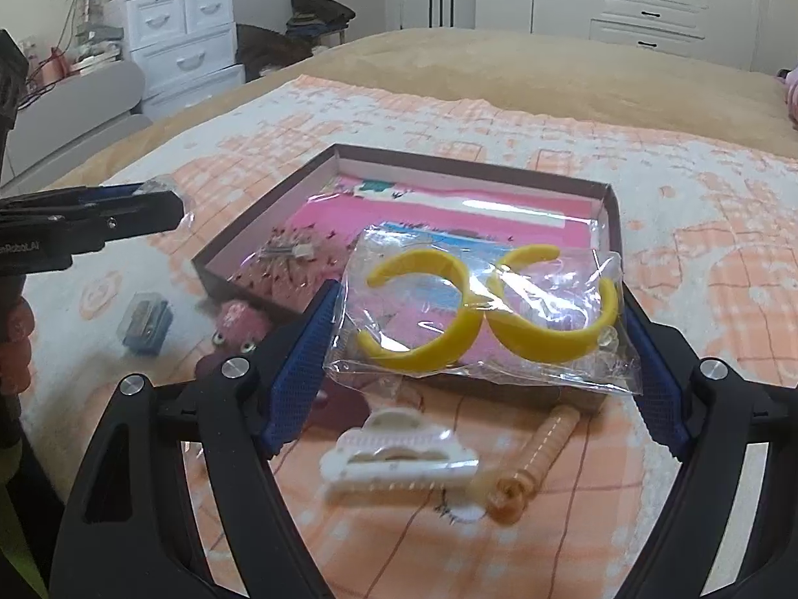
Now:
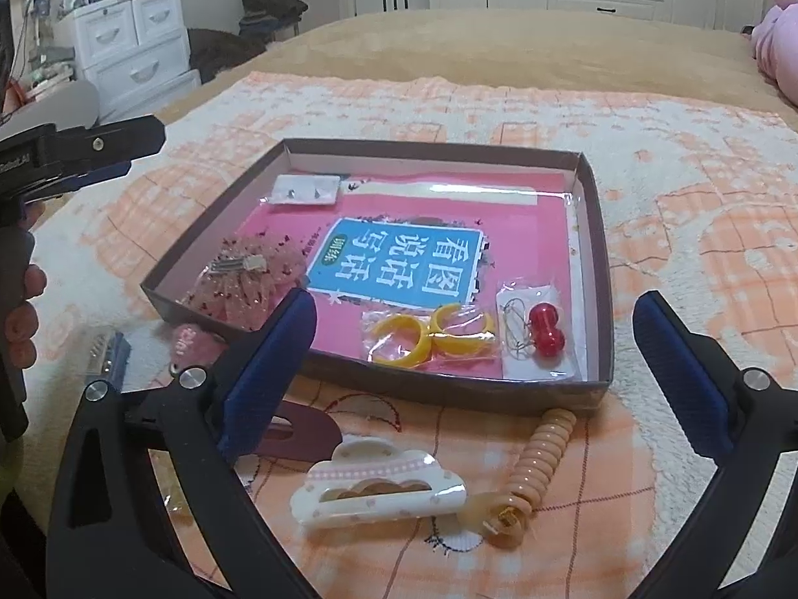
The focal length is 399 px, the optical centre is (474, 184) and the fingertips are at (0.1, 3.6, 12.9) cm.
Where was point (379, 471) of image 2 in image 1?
[404, 440]
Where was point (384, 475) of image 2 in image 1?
[408, 444]
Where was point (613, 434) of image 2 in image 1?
[611, 433]
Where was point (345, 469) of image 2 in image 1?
[374, 436]
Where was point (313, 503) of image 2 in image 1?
[342, 464]
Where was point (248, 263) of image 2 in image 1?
[297, 250]
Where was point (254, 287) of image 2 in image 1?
[300, 273]
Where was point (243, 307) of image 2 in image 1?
[290, 289]
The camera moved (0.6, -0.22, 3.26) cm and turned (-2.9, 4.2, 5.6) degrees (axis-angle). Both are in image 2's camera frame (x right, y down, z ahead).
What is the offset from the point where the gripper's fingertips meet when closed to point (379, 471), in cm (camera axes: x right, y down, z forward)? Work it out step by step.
Match in image 1: (404, 440)
Lens distortion: too large to triangulate
Depth ≈ 13.3 cm
Right of the camera ≈ -4.0 cm
Down from the camera ≈ 12.1 cm
Offset = (right, down, depth) - fingertips = (-4.0, 12.1, 13.3) - (0.1, 3.6, 12.9) = (-4.1, 8.5, 0.4) cm
Between the fingers? no
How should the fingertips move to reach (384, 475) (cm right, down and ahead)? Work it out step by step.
Match in image 1: (408, 444)
Lens distortion: too large to triangulate
Depth ≈ 13.2 cm
Right of the camera ≈ -3.8 cm
Down from the camera ≈ 12.3 cm
Offset = (right, down, depth) - fingertips = (-3.8, 12.3, 13.2) - (0.1, 3.6, 12.9) = (-3.9, 8.7, 0.3) cm
Between the fingers? no
